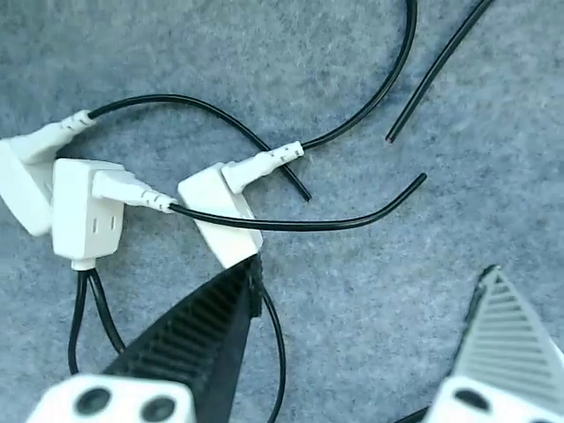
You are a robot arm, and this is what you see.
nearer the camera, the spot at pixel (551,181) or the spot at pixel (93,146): The spot at pixel (551,181).
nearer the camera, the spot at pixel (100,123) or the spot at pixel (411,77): The spot at pixel (411,77).
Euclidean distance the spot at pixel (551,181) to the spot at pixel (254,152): 13.9 cm.
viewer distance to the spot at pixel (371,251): 20.5 cm.
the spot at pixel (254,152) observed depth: 20.0 cm.
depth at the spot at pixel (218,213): 18.2 cm.
